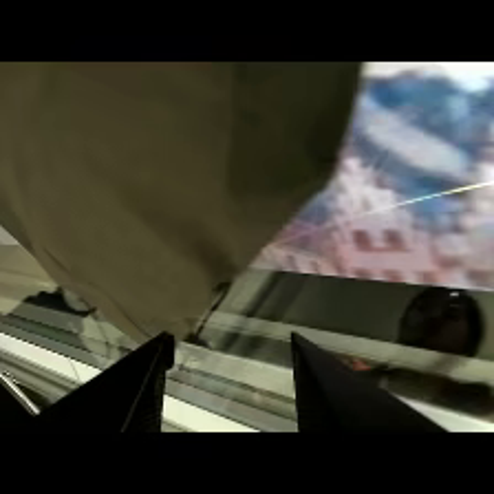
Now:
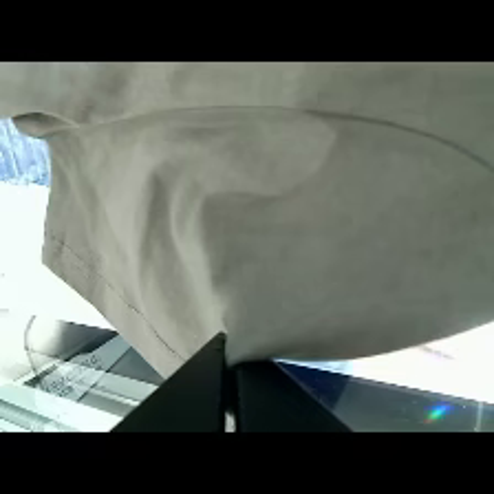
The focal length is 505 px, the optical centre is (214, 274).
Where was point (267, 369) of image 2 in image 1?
on the gripper
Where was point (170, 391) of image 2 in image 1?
on the gripper
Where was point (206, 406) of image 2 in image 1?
on the gripper
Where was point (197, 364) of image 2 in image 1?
on the gripper
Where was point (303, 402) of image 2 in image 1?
on the gripper
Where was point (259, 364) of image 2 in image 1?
on the gripper
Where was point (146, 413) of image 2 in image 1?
on the gripper
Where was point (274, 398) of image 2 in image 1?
on the gripper
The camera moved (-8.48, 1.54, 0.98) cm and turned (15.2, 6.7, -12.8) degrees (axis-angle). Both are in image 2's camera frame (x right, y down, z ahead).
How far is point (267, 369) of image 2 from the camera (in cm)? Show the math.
Match in image 1: it moves with the camera, so can't triangulate
Estimated depth: about 15.7 cm
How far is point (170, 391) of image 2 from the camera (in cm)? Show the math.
Match in image 1: it moves with the camera, so can't triangulate
Estimated depth: about 14.0 cm
